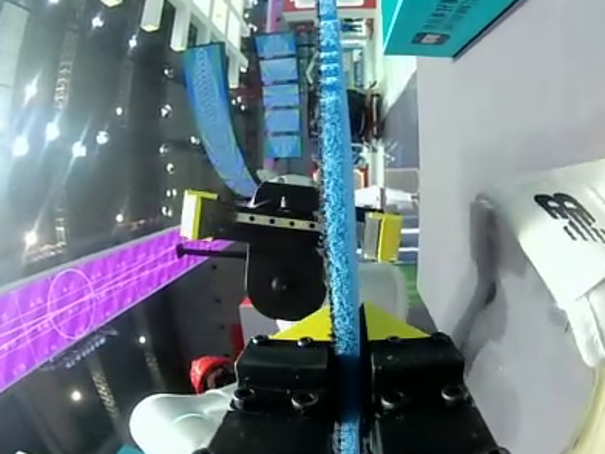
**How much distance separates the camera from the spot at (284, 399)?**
The camera is 7.4 cm from the spot at (284, 399).

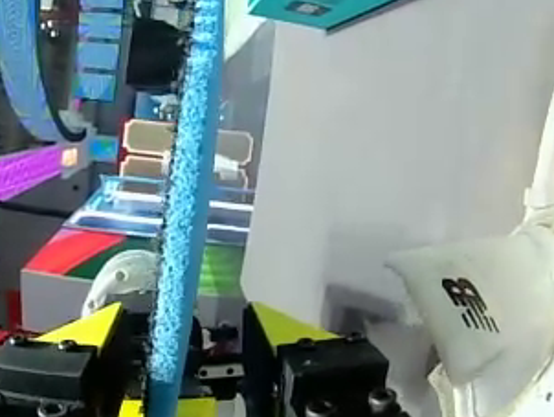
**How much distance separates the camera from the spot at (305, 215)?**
The camera is 66.6 cm from the spot at (305, 215).

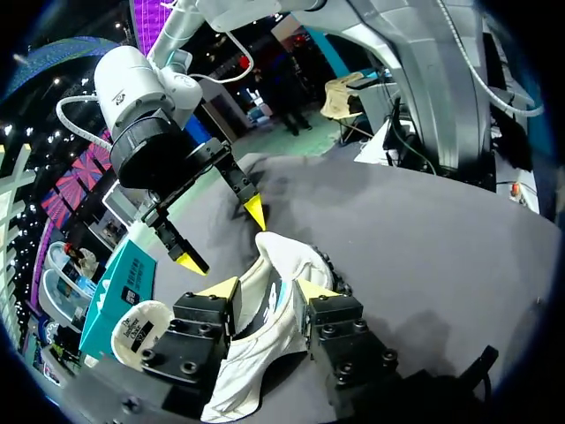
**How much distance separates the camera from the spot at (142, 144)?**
The camera is 10.9 cm from the spot at (142, 144).

